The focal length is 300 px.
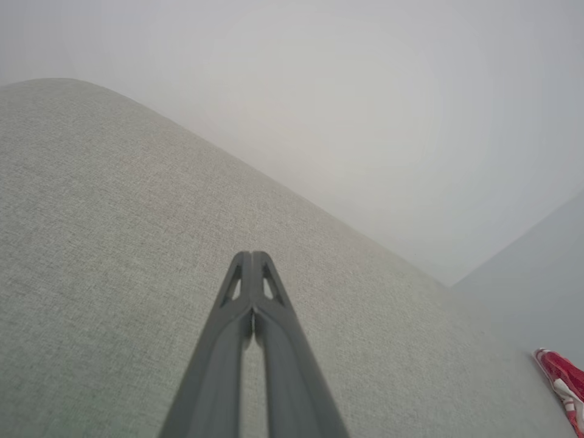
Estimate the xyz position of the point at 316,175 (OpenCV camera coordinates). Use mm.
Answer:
(52, -98, 682)

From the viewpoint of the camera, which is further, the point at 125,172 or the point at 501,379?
the point at 501,379

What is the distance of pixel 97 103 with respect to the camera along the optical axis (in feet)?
1.128

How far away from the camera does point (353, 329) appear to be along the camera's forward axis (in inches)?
11.33

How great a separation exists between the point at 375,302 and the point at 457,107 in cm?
44.4

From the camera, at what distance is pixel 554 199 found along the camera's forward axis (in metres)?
0.693

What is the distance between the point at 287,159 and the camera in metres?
0.661

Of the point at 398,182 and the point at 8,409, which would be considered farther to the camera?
the point at 398,182

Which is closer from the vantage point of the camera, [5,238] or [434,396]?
[5,238]

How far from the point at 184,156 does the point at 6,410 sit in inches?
11.23

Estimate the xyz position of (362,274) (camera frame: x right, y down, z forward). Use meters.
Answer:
(0.082, 0.066, 0.370)

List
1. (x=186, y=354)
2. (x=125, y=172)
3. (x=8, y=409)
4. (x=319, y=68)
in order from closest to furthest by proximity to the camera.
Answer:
(x=8, y=409) < (x=186, y=354) < (x=125, y=172) < (x=319, y=68)

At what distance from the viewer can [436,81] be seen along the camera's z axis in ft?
1.833

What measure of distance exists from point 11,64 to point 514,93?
100.0 centimetres

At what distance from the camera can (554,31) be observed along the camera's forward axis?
1.618 ft

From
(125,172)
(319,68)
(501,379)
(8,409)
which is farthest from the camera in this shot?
(319,68)

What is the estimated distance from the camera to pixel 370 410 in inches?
9.39

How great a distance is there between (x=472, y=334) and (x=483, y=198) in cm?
38.3

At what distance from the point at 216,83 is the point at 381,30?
309mm

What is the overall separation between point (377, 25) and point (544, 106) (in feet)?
1.122

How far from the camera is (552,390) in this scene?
0.467 meters

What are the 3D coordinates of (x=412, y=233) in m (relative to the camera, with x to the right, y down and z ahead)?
(0.292, 0.036, 0.770)

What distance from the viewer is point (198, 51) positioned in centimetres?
54.0
